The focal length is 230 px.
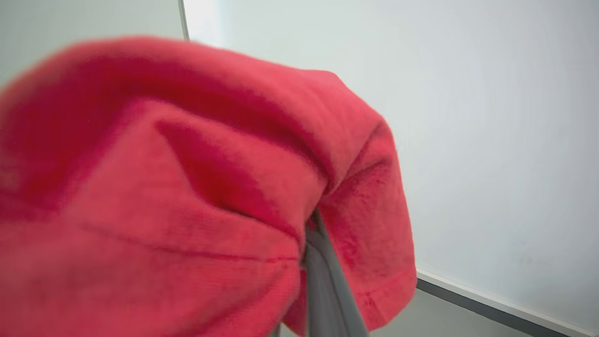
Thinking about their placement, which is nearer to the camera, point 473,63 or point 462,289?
point 473,63

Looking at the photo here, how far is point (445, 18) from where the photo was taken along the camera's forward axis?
1.398ft

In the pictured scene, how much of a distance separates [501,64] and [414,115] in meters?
0.17

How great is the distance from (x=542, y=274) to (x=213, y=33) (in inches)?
47.65

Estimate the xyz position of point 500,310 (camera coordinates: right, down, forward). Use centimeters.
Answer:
(53.5, 32.4, 57.2)

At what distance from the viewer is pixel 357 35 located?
1.765ft

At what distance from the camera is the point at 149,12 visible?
2.141 ft

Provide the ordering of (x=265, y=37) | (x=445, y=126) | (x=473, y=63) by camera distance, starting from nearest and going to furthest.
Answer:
(x=473, y=63) < (x=445, y=126) < (x=265, y=37)

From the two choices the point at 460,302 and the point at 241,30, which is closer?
the point at 460,302

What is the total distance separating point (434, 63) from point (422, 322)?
2.047ft

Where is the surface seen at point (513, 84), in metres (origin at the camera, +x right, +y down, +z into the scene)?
(0.401, -0.192, 0.402)

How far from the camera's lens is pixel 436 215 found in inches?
23.06

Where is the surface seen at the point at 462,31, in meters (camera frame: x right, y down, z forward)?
(0.316, -0.299, 0.419)

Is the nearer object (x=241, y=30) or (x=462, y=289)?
(x=462, y=289)

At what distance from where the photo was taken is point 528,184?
443mm

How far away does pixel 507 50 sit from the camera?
38.9 centimetres

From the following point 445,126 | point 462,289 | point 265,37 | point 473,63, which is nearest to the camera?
point 473,63

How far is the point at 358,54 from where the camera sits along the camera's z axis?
0.55 meters

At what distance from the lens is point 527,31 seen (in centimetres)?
36.2

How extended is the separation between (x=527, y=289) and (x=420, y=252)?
24.4 cm

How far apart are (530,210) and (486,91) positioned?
0.27 meters

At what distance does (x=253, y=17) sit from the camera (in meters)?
0.70

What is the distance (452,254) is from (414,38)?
53.8cm
